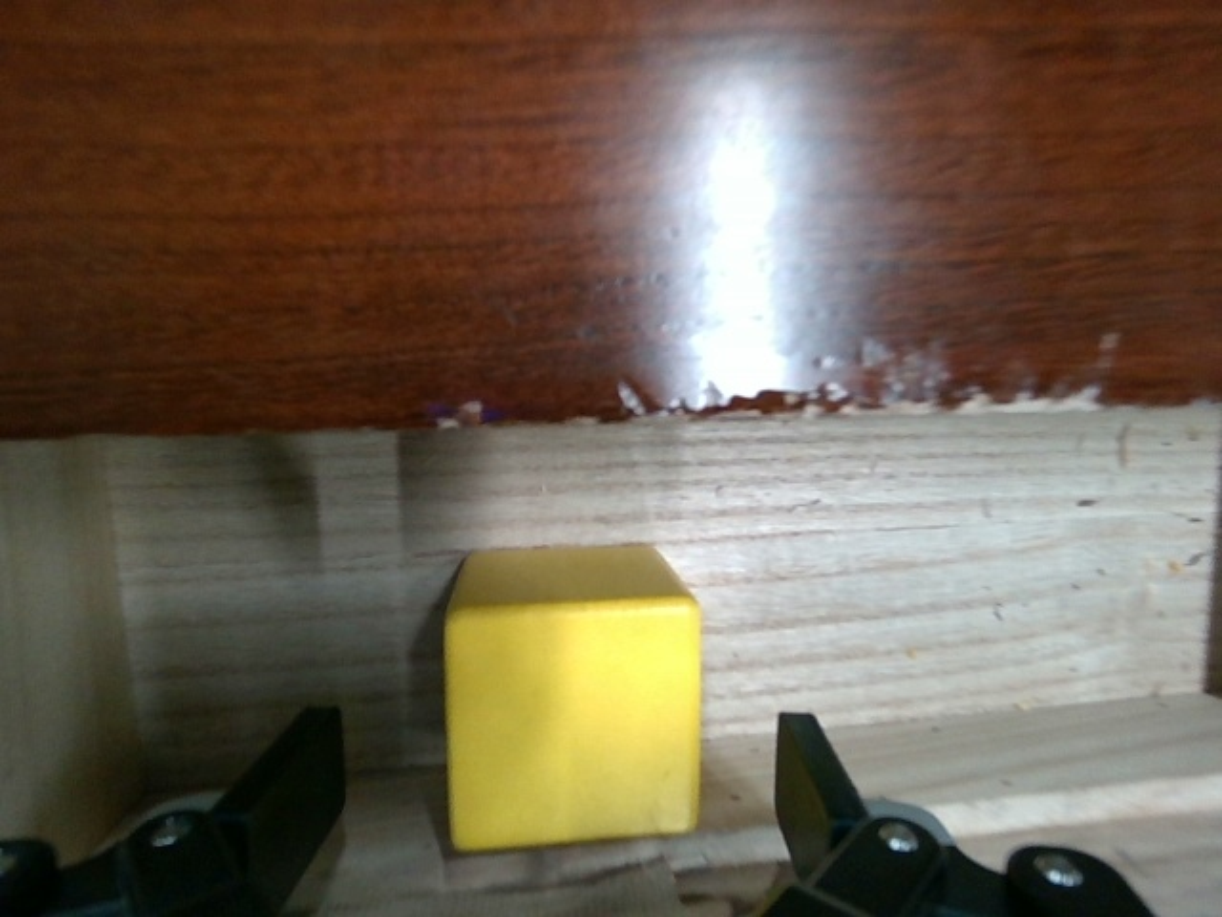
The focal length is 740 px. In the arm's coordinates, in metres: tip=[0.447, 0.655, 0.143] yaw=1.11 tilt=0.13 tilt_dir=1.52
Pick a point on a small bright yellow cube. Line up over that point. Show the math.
Small bright yellow cube: pixel (571, 692)
Where the gripper would land: (567, 730)
Gap right in the image ≈ 0.000 m
Gap up in the image ≈ 0.014 m
Image right, in the arm's axes = (cos(yaw), sin(yaw)) = (cos(1.11), sin(1.11)) = (0.445, 0.896)
Image up, in the arm's axes = (-sin(yaw), cos(yaw)) = (-0.896, 0.445)
Move = gap right · image right + gap up · image up = 0.000 · (0.445, 0.896) + 0.014 · (-0.896, 0.445) = (-0.013, 0.006) m
Target = tip + move = (0.447, 0.655) + (-0.013, 0.006) = (0.434, 0.661) m
Distance to move = √((-0.013)² + 0.006²) = 0.014 m
Lined up before the move (within 0.02 m)? 0.014 < 0.02, so yes
